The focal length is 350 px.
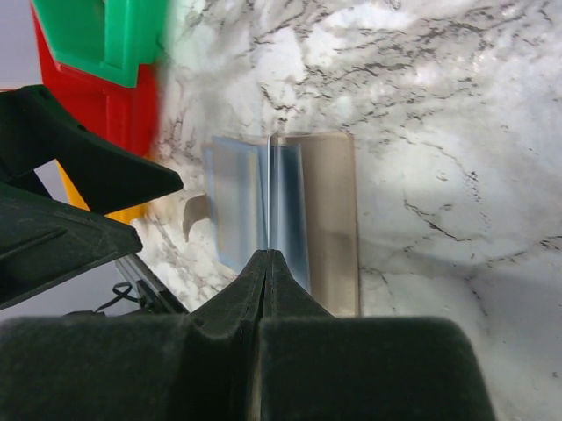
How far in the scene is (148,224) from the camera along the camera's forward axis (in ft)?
1.543

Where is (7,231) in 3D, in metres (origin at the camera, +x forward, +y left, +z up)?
(0.166, 0.135, -0.010)

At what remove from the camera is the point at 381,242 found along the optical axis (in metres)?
0.158

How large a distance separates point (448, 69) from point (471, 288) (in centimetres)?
8.0

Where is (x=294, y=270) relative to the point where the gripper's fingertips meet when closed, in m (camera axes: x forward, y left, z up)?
(0.050, -0.013, -0.014)

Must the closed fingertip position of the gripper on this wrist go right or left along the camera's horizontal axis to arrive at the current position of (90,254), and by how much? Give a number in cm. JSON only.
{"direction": "left", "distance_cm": 9.3}

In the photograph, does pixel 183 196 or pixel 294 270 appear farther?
pixel 183 196

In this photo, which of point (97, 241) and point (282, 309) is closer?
point (282, 309)

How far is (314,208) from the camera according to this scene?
18.6 cm

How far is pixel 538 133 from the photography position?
0.102 meters

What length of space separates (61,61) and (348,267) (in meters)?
0.294

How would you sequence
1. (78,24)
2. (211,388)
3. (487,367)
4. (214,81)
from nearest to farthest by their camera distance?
(211,388)
(487,367)
(214,81)
(78,24)

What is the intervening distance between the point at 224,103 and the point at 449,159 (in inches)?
6.52

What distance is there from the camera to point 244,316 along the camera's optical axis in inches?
3.10

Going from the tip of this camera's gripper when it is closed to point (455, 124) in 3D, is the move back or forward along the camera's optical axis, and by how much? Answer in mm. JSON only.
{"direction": "back", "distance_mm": 28}

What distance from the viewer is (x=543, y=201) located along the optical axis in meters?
0.104

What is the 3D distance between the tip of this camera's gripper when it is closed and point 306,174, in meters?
0.057

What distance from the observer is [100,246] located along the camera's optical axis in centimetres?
17.4

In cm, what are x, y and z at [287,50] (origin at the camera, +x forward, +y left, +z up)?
(18.0, -0.2, 8.5)

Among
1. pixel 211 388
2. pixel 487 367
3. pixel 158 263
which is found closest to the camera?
pixel 211 388

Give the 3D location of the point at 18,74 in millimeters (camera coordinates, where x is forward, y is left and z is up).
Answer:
(570, 444, 232)

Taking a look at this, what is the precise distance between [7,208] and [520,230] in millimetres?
214

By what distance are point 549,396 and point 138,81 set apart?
351 mm

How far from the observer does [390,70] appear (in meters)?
0.136

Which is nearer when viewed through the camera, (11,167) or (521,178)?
(521,178)

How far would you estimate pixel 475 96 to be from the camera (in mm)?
114

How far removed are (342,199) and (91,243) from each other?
127mm
